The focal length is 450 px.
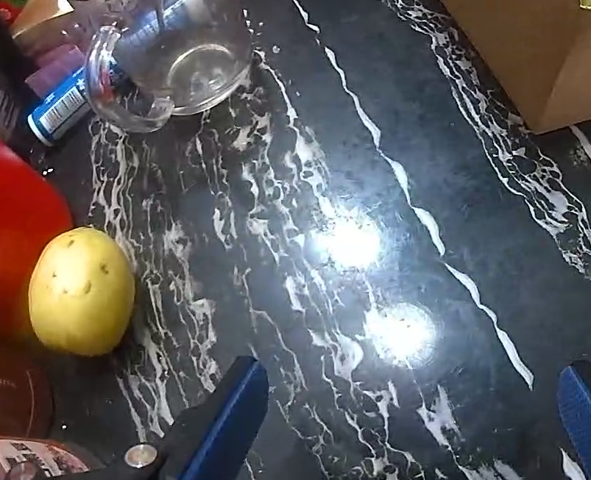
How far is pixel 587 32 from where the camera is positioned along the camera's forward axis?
135 millimetres

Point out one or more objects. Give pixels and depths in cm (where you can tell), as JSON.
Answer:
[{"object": "glass measuring jug", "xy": [168, 17]}, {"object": "box", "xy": [558, 24], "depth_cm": 14.3}, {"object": "yellow fruit", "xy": [80, 292], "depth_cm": 17.5}]

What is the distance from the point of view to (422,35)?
24.5 cm

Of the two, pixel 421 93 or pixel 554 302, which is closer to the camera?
pixel 554 302

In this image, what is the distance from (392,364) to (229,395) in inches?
3.86

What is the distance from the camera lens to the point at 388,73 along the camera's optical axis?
0.238m

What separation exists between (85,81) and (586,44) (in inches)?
8.27

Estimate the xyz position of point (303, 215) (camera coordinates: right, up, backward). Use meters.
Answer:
(0.004, 0.012, -0.215)

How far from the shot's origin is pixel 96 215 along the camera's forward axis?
24.5 centimetres

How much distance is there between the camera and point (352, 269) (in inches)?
7.82

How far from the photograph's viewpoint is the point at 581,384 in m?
0.087

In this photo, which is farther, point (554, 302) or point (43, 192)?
point (43, 192)

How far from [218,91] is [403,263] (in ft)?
0.477

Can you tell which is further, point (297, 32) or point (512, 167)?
point (297, 32)

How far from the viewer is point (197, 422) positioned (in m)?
0.091

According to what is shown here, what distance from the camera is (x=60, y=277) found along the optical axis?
0.573 feet

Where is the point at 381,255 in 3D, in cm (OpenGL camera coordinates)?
(3.8, -0.7, -19.8)

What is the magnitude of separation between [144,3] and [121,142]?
0.345 feet
